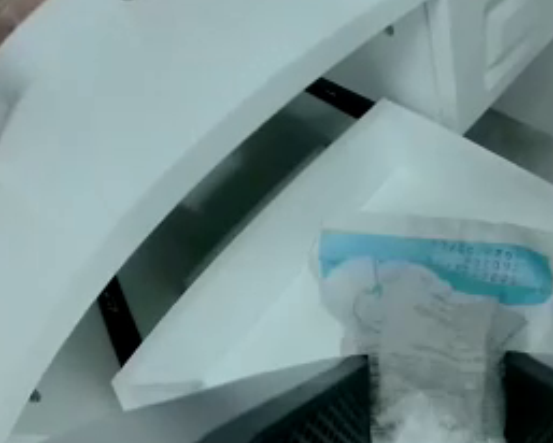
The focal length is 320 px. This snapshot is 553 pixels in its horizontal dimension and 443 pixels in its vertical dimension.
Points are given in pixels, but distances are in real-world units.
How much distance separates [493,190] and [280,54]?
0.562ft

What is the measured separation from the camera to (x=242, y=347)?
1.081 ft

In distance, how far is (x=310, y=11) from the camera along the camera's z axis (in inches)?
7.08

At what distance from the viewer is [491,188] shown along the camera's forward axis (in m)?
0.200

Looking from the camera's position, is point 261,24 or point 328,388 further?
point 261,24

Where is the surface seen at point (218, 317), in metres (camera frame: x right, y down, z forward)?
(-0.054, 0.083, 0.308)

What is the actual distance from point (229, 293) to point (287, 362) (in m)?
0.079

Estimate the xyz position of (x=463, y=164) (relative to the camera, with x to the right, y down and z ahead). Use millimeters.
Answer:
(136, -44, 215)

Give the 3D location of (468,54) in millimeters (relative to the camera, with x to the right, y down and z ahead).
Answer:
(132, -129, 197)

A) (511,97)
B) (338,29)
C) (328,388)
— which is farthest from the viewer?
(511,97)

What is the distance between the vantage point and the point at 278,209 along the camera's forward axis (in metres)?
0.285

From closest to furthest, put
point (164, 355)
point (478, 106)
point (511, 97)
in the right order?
1. point (478, 106)
2. point (164, 355)
3. point (511, 97)

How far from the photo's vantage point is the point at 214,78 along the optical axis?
0.601 ft

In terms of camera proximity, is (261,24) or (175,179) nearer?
(175,179)

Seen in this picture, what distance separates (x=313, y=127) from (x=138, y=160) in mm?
291

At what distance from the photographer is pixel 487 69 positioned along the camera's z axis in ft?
0.727

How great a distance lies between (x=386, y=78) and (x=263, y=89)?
5.87 inches

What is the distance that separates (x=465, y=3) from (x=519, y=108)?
0.731m

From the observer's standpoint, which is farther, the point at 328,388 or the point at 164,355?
the point at 164,355

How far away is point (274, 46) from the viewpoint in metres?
0.174

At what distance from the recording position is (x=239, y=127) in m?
0.156

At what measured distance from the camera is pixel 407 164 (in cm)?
27.3

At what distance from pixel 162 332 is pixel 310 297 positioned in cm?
13.0
